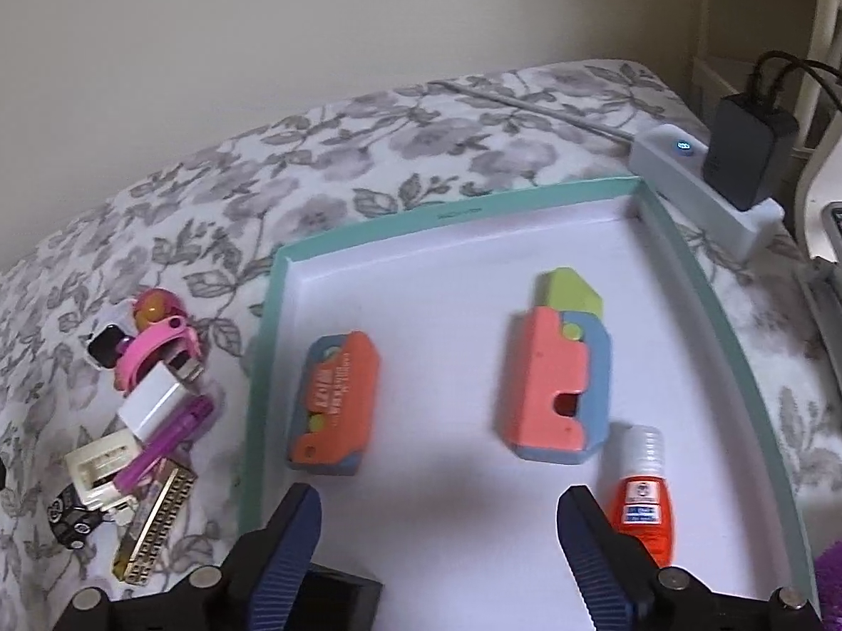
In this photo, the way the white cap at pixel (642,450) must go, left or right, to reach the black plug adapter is left.
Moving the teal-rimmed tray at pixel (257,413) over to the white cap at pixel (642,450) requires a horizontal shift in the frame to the right.
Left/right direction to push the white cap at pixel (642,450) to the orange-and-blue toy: left.
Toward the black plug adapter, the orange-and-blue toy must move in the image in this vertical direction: down.
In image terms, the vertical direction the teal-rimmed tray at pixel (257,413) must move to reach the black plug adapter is down.
